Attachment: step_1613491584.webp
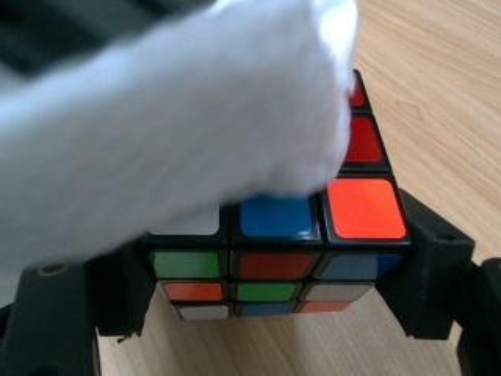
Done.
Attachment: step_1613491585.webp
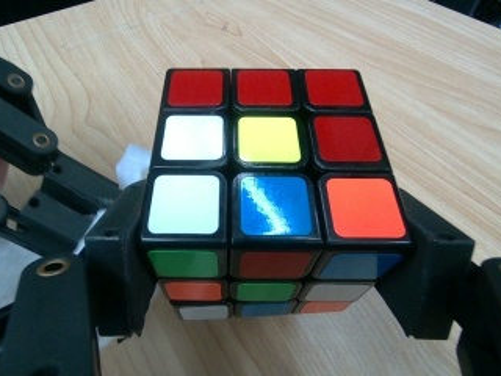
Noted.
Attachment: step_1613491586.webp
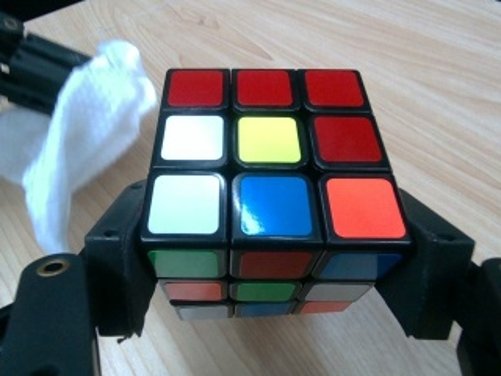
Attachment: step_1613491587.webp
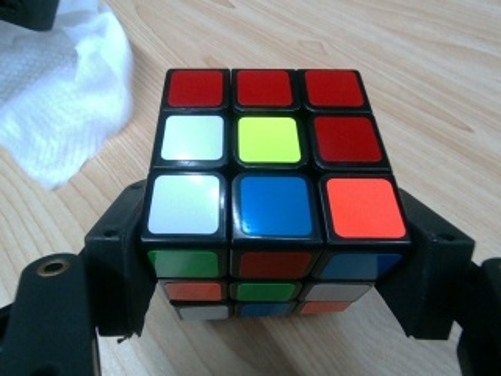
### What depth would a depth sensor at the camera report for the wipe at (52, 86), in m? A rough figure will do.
0.18 metres

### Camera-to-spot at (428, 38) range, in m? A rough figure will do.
0.22 metres

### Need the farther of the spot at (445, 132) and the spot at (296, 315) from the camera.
The spot at (445, 132)

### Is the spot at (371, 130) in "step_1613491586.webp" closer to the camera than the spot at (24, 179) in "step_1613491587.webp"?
Yes

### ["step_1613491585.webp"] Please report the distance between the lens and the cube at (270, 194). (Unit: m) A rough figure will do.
0.07 metres

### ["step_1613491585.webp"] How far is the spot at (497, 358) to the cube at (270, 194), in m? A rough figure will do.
0.05 metres

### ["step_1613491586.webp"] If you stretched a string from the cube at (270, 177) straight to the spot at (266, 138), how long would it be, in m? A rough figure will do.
0.01 metres

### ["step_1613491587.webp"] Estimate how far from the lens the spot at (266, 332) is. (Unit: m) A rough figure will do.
0.12 metres

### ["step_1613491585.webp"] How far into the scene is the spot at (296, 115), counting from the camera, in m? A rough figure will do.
0.08 metres

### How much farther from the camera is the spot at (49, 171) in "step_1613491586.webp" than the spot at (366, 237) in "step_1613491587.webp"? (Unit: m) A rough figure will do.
0.05 metres

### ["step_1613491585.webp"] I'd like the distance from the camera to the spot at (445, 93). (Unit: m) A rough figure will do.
0.26 metres

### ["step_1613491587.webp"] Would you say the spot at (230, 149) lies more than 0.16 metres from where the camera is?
No

